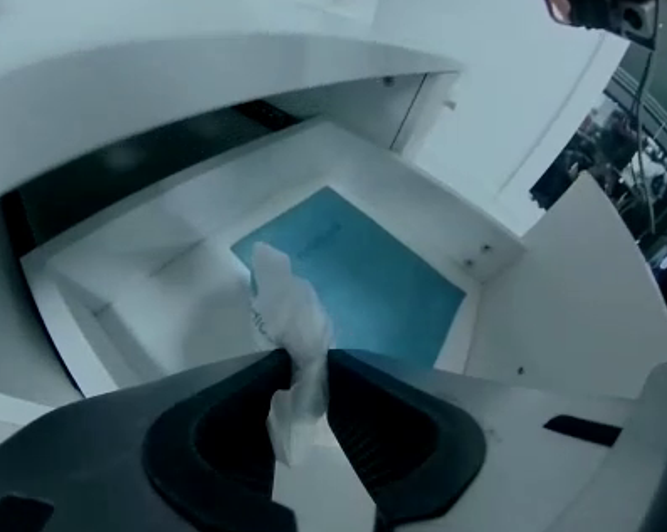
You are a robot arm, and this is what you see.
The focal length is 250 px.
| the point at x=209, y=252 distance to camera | 0.23 m. |
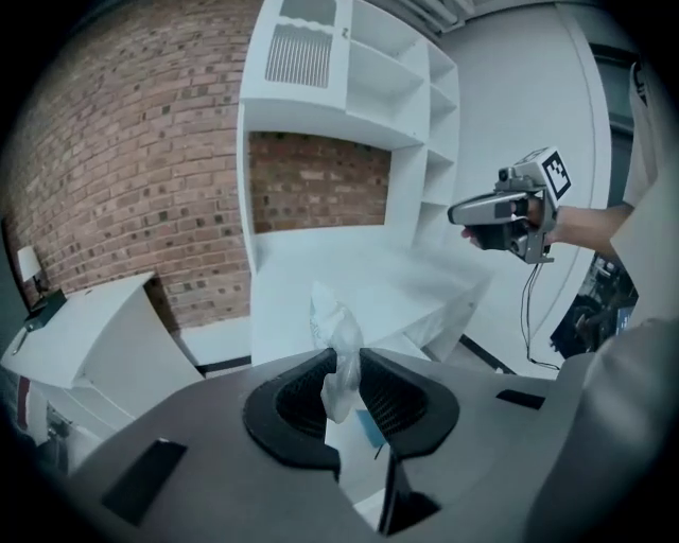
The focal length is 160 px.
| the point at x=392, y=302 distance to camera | 0.40 m. |
